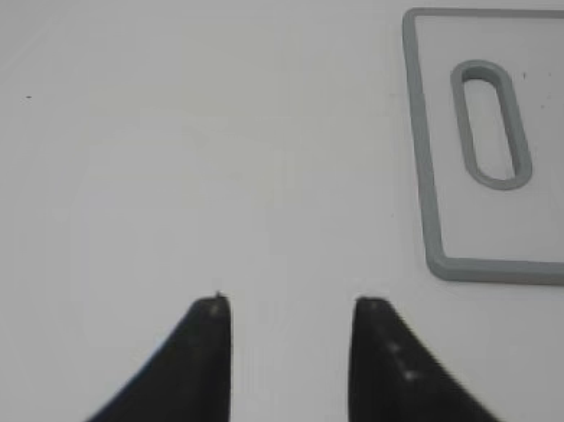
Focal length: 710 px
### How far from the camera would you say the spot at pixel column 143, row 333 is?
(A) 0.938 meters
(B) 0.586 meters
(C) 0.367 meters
C

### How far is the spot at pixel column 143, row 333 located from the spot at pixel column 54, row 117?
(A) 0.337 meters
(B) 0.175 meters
B

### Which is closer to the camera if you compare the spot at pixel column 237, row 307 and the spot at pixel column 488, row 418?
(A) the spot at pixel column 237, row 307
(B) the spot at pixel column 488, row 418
B

